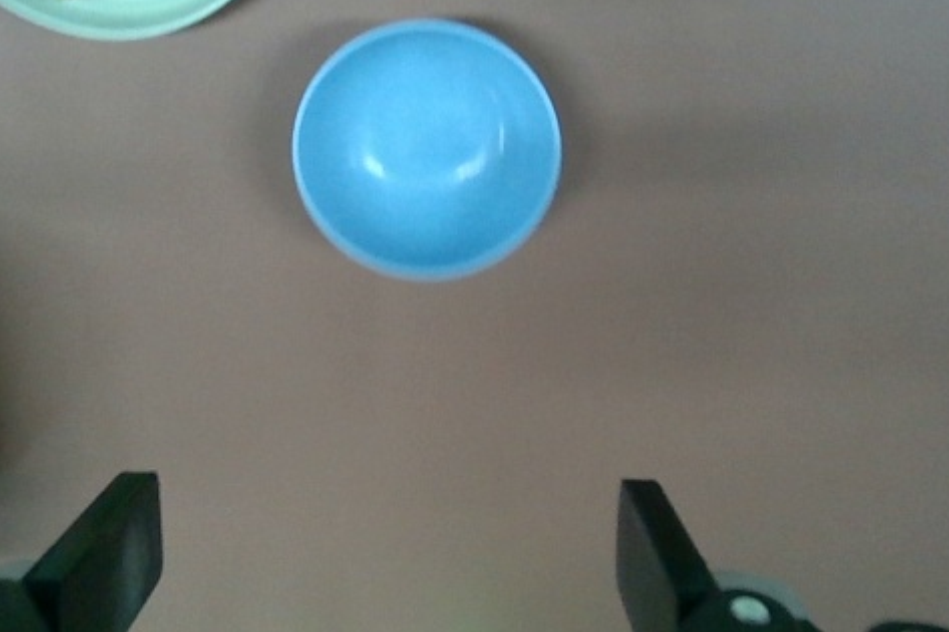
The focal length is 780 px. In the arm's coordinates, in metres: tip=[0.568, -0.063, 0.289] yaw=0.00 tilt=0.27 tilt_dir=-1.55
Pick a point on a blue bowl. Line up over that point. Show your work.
Blue bowl: at (426, 147)
Going straight down, the gripper lands at: (416, 155)
Offset right in the picture ~ 0.006 m
Offset up in the picture ~ 0.004 m
Picture right, in the arm's axes = (cos(yaw), sin(yaw)) = (cos(0.00), sin(0.00)) = (1.000, 0.000)
Picture up, in the arm's axes = (-sin(yaw), cos(yaw)) = (0.000, 1.000)
Move = offset right * picture right + offset up * picture up = 0.006 * (1.000, 0.000) + 0.004 * (0.000, 1.000) = (0.006, 0.004) m
Target = tip + move = (0.568, -0.063) + (0.006, 0.004) = (0.574, -0.059) m
Length of the move = sqrt(0.006**2 + 0.004**2) = 0.007 m
Already lined up (within 0.02 m)? 0.007 < 0.02, so yes
